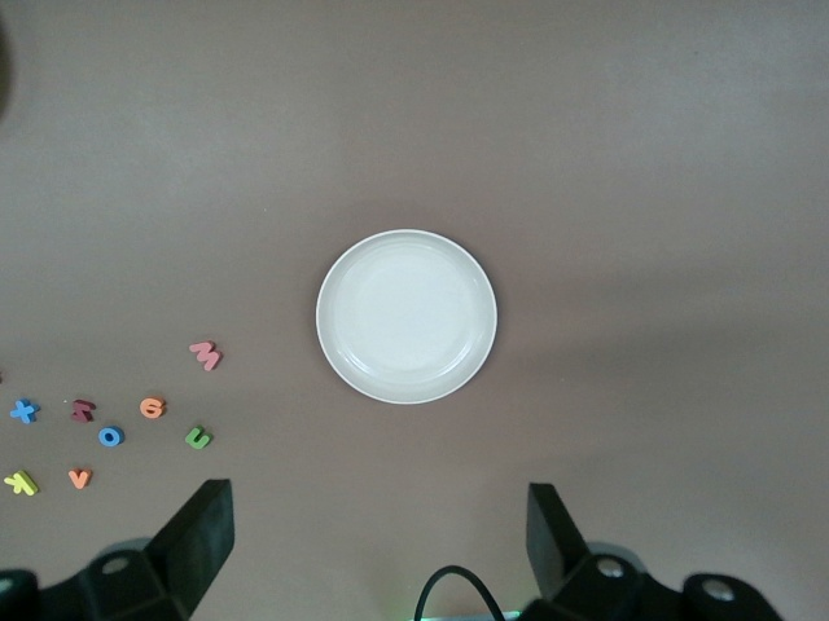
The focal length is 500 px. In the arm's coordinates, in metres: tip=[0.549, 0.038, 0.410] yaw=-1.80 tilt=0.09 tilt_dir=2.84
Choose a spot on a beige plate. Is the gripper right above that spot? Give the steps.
Beige plate: at (407, 316)
Where the gripper would land: (406, 290)
Offset right in the image ≈ 0.001 m
Offset up in the image ≈ -0.030 m
Image right, in the arm's axes = (cos(yaw), sin(yaw)) = (cos(-1.80), sin(-1.80)) = (-0.227, -0.974)
Image up, in the arm's axes = (-sin(yaw), cos(yaw)) = (0.974, -0.227)
Move = offset right × image right + offset up × image up = 0.001 × (-0.227, -0.974) + (-0.030) × (0.974, -0.227) = (-0.029, 0.006) m
Goal = tip + move = (0.549, 0.038) + (-0.029, 0.006) = (0.520, 0.044) m
Length of the move = √((-0.029)² + 0.006²) = 0.030 m
Lined up (within 0.02 m)? 0.030 ≥ 0.02, so no
